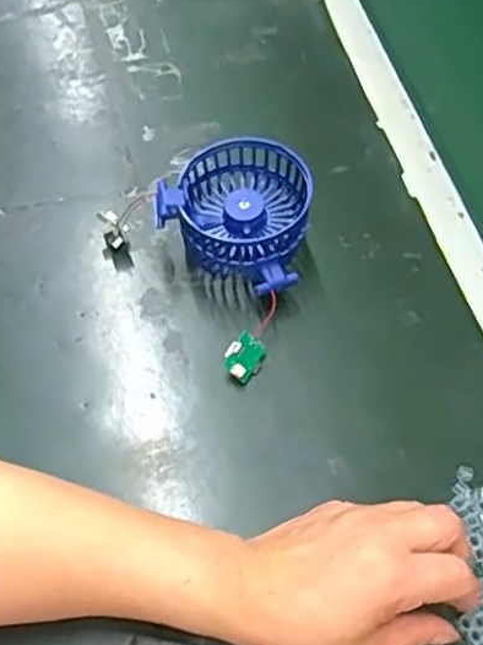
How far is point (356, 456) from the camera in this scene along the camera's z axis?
437 mm

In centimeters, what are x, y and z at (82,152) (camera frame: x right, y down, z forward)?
(-12.6, -13.3, 55.3)

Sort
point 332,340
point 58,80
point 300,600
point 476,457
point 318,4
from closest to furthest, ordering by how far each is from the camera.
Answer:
1. point 300,600
2. point 476,457
3. point 332,340
4. point 58,80
5. point 318,4

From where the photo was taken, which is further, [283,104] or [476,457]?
[283,104]

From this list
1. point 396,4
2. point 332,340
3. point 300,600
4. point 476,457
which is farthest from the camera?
point 396,4

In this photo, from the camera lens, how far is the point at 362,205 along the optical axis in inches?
21.11

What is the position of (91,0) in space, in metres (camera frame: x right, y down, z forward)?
(-0.136, -0.286, 0.640)

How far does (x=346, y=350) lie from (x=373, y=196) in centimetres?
13.2

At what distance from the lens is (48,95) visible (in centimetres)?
57.8

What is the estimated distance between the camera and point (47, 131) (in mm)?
561

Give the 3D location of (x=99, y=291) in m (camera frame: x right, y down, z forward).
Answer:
(-0.101, -0.021, 0.487)

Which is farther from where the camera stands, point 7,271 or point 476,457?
point 7,271

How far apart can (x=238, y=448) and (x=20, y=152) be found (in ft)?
0.976

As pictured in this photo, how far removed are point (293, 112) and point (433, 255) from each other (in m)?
0.172

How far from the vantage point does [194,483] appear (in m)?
0.419

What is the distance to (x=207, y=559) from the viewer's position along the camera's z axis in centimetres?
33.9

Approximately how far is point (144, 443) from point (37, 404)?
0.075 meters

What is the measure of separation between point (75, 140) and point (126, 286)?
146 millimetres

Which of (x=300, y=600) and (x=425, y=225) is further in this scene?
(x=425, y=225)

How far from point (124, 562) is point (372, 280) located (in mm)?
278

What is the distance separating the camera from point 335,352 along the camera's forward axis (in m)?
0.480

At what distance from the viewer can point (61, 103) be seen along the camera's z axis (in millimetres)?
574

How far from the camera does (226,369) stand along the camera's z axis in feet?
1.516
